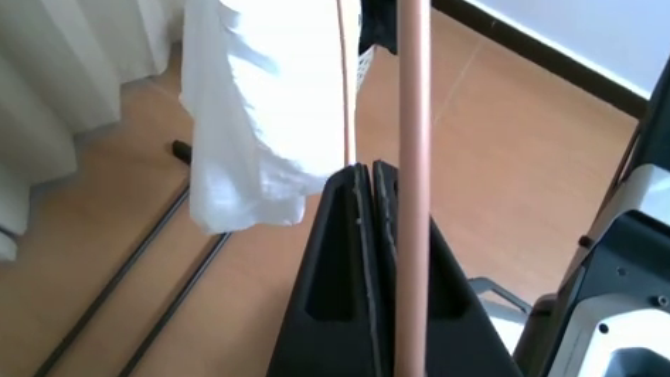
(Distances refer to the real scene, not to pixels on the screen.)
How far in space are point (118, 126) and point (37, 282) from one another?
48.6cm

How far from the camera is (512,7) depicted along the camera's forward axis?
5.075 feet

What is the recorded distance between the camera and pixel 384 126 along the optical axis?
57.84 inches

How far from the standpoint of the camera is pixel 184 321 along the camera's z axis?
1165 millimetres

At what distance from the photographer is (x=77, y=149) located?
1.326 metres

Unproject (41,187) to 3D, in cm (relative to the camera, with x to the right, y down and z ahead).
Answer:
(-81.5, -0.1, 126.9)

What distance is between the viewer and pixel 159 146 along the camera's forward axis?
1.349 meters

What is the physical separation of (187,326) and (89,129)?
62.4 cm

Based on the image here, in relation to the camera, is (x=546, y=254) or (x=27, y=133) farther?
(x=546, y=254)

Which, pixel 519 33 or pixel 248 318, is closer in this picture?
pixel 248 318

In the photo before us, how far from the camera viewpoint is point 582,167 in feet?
4.862

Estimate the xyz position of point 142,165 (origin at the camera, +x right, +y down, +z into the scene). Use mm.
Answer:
(-554, -67, 1321)

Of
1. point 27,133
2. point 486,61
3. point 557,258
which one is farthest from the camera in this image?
point 486,61

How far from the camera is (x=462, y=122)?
151.7 centimetres

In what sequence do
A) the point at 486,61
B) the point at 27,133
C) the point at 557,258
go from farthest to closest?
the point at 486,61 → the point at 557,258 → the point at 27,133

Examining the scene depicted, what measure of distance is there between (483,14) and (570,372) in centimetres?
152.0

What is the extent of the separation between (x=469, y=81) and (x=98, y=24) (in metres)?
1.136

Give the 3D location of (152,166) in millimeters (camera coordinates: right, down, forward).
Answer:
(-525, -62, 1321)

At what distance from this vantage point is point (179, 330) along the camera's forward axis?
115.4cm

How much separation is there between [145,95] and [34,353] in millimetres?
773

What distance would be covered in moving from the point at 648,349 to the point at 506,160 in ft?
3.932

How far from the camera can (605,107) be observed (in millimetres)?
1590

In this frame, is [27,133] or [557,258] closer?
[27,133]
